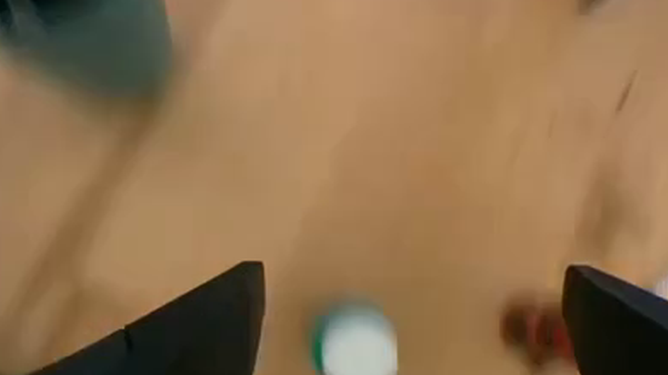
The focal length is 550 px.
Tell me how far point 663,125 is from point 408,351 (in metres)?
0.203

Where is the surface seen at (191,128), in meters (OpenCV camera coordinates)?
(-0.074, -0.031, 0.294)

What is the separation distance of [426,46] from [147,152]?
16.3 cm

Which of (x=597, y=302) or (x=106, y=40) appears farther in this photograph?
(x=106, y=40)

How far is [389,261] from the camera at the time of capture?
295 millimetres

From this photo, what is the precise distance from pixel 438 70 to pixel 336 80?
0.193ft

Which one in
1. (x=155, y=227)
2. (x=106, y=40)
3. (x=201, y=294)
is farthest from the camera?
(x=155, y=227)

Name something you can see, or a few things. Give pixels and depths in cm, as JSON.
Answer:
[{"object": "pale cap", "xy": [357, 353], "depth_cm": 19.1}]

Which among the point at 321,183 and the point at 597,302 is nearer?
the point at 597,302

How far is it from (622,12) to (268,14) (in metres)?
0.212

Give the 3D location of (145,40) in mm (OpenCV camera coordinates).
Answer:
(-87, -68, 260)

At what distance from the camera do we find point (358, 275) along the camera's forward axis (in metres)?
0.293

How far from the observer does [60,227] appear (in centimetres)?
28.3

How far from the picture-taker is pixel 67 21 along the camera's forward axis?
0.192 metres

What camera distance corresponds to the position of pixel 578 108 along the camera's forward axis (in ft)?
1.035

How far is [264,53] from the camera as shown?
11.92 inches

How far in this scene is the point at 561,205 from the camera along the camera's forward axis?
30.8 centimetres

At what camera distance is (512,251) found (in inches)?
11.89
